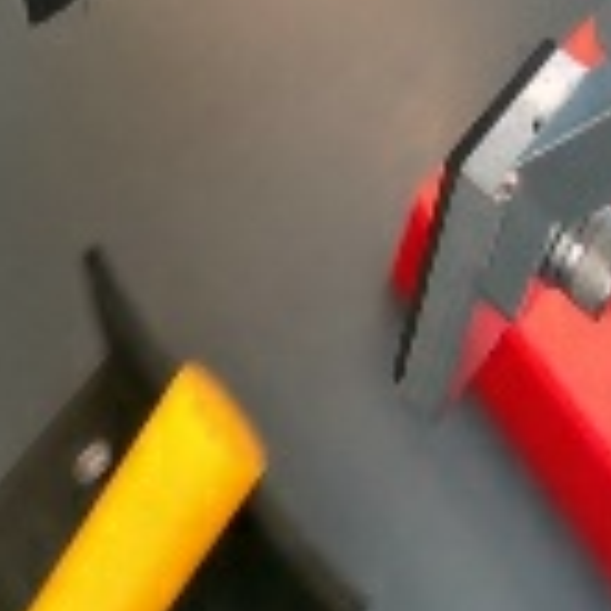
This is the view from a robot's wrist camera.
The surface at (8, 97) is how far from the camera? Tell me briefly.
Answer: About 14.6 in.
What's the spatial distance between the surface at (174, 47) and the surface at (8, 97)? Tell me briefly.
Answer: Just about 3.0 in.
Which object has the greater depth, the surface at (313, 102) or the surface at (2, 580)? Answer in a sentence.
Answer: The surface at (313, 102) is the more distant one.
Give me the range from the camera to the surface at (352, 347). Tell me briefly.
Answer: Estimated at 13.8 in.
